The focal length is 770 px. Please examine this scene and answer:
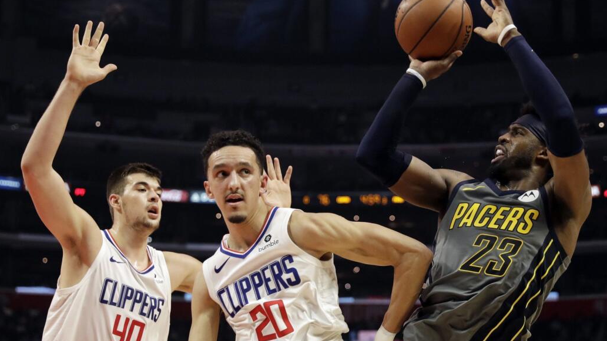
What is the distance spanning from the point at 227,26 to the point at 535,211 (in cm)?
3301

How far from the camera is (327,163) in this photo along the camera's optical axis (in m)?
36.6

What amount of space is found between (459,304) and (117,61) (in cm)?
3396

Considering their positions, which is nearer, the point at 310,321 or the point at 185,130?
the point at 310,321

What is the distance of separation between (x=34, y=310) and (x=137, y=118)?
33.5ft

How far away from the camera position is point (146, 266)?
5.59 m

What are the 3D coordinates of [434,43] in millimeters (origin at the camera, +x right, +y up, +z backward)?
(779, 754, -4559)

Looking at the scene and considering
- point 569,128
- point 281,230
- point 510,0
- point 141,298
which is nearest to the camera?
point 569,128

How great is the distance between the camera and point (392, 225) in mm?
33062

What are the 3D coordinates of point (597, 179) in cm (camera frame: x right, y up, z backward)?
(1188, -36, -3083)

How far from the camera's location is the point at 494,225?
4035 mm

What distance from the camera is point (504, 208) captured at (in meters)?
4.09

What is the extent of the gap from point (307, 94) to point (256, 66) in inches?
111

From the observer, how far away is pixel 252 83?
123 ft

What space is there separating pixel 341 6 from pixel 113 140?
12.0 m

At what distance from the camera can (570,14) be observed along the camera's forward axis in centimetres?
3410

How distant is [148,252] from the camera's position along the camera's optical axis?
572 cm

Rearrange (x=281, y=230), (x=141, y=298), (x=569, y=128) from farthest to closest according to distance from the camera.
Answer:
1. (x=141, y=298)
2. (x=281, y=230)
3. (x=569, y=128)

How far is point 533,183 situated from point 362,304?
1075 inches

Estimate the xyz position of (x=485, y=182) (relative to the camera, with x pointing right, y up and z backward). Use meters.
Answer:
(1.02, -0.07, -4.29)

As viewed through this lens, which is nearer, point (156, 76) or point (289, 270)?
point (289, 270)

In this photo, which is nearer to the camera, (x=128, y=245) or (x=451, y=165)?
(x=128, y=245)

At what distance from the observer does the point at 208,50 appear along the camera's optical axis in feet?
118
